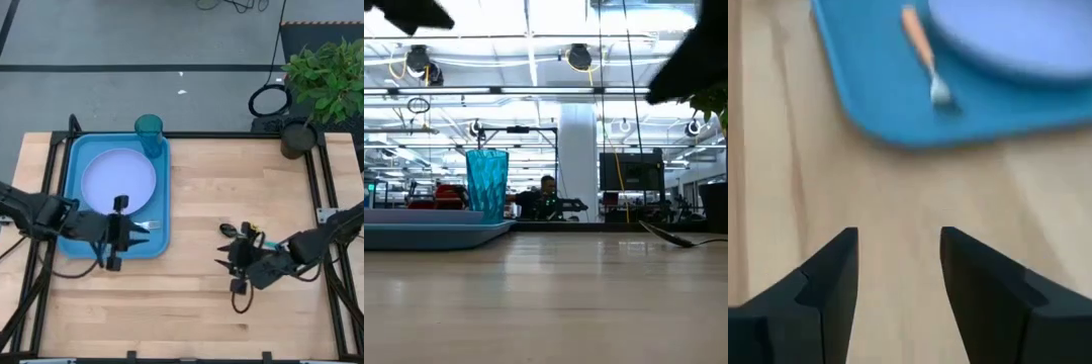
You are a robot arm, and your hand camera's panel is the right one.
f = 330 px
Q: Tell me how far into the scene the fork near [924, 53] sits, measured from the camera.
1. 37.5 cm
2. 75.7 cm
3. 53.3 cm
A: 1.
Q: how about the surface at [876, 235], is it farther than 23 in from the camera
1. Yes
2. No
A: 2.
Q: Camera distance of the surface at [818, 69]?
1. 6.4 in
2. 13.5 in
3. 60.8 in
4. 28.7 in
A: 2.
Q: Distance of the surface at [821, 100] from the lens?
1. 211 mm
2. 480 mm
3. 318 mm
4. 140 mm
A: 3.
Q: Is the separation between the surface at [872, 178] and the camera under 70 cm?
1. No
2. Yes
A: 2.
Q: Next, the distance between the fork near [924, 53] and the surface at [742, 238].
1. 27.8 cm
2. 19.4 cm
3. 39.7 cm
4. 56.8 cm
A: 1.
